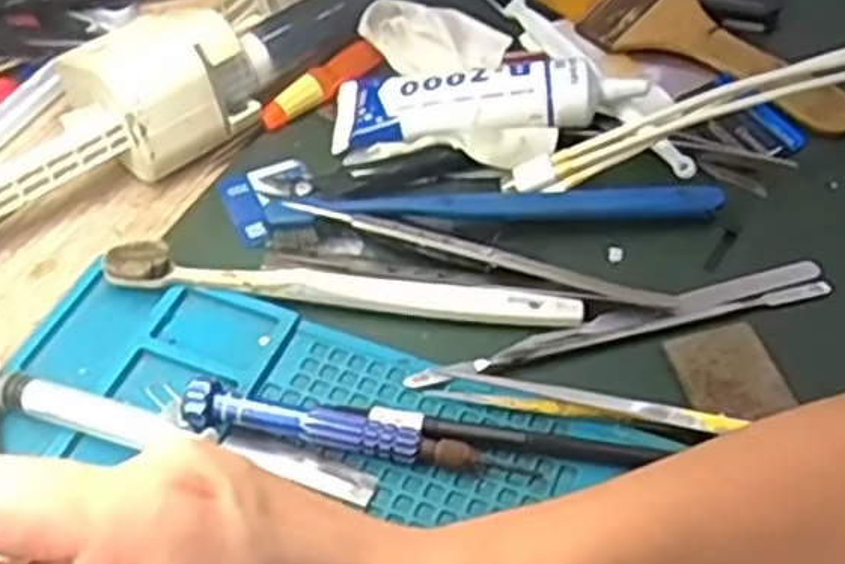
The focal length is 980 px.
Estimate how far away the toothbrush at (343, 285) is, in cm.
37.9
